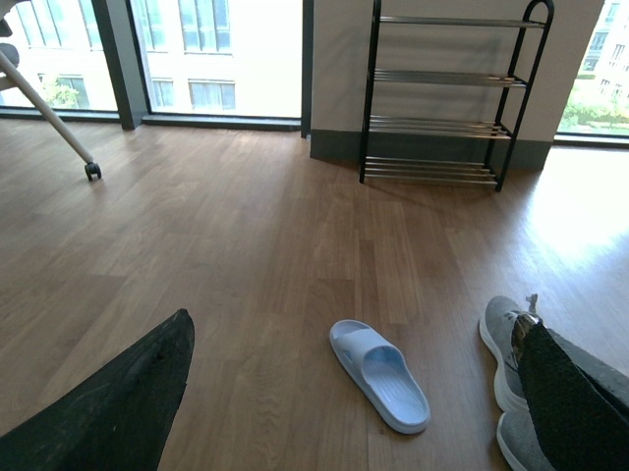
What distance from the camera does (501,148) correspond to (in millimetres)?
1463

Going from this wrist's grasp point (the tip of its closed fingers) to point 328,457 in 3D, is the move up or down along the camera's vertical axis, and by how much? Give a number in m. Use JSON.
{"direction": "down", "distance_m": 0.291}

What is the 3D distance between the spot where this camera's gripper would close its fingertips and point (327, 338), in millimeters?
674

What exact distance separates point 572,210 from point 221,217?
3.576 ft

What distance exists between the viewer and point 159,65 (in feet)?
6.392

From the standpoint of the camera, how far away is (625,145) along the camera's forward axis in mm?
1705

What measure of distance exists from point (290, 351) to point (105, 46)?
1.663 metres

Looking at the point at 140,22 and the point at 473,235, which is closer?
the point at 473,235

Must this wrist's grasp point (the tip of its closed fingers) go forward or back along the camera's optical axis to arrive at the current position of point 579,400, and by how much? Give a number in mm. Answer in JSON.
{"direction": "back", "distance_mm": 26}

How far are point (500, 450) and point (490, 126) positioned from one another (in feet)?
3.844

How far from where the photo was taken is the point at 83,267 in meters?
0.931

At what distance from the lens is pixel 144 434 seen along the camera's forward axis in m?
0.078

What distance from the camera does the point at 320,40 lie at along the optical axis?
131.7 cm

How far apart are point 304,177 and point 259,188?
183 millimetres

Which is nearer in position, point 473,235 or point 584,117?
point 473,235

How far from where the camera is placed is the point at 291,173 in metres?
1.444

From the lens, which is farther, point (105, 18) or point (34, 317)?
point (105, 18)

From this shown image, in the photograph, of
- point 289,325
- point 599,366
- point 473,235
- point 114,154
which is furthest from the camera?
point 114,154

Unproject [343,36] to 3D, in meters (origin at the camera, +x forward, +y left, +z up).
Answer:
(1.304, -0.098, 0.684)

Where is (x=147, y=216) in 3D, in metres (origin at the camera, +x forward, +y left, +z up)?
(1.151, 0.490, 0.072)

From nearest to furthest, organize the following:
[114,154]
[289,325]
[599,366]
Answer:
1. [599,366]
2. [289,325]
3. [114,154]

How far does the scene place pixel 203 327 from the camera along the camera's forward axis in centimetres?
76.9

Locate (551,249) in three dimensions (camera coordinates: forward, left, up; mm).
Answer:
(1032, -630, -23)

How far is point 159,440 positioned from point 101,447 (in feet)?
0.072

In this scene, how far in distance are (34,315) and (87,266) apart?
174 millimetres

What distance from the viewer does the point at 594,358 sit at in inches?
3.19

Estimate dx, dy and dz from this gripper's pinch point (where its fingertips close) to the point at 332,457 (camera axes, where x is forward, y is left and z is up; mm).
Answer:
(459, -18, -291)
